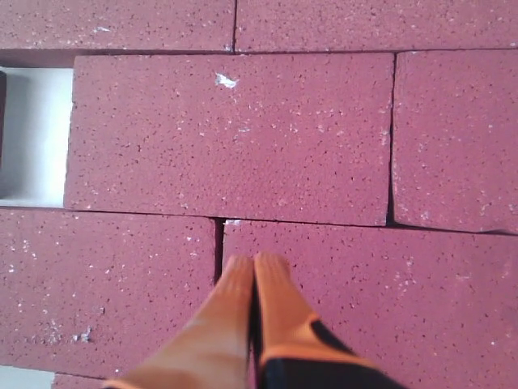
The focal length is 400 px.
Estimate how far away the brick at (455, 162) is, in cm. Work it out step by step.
Real size ≈ 11.5 cm
Opposite edges: (455, 52), (455, 229)
Size in pixels = 229 - 52 = 177 px
Distance from the camera = focal length × real size / size in pixels = 400 × 11.5 / 177 = 26.0 cm
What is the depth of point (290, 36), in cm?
28.3
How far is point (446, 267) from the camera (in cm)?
25.8
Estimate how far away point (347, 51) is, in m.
0.276
